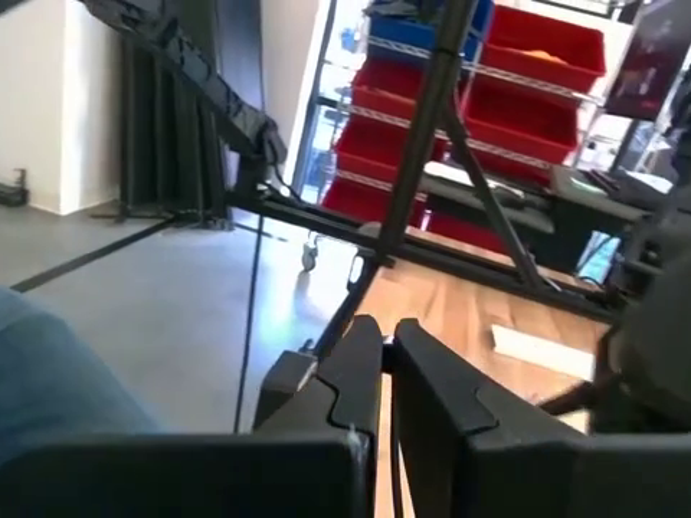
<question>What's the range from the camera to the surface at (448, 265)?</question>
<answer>27.8 inches</answer>
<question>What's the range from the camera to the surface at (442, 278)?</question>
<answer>27.0 inches</answer>
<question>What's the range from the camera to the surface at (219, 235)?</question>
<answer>104.8 inches</answer>
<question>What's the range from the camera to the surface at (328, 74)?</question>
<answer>121.0 inches</answer>
